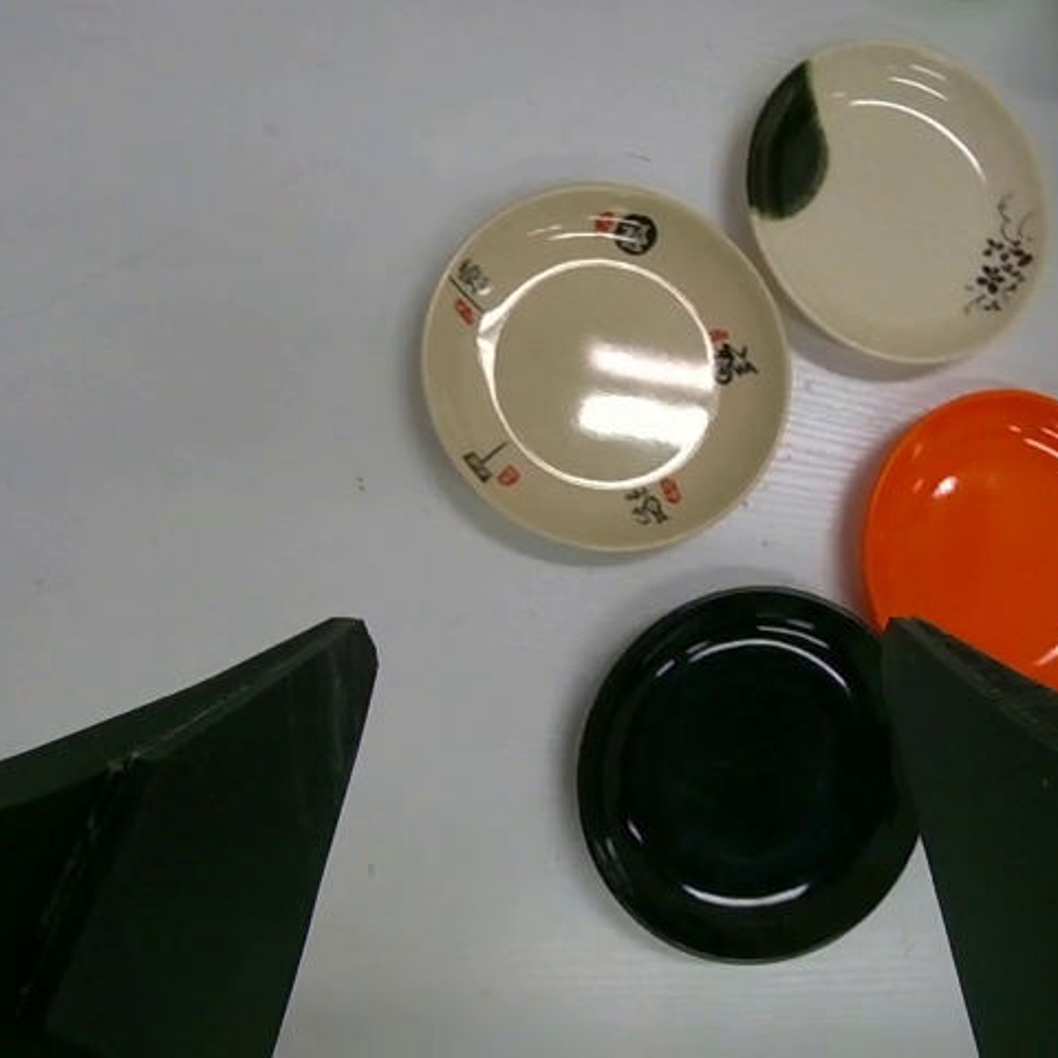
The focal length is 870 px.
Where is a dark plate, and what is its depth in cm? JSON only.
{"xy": [746, 814], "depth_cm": 34.9}
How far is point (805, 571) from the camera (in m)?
0.374
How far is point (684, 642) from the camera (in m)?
0.341
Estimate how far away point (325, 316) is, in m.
0.337
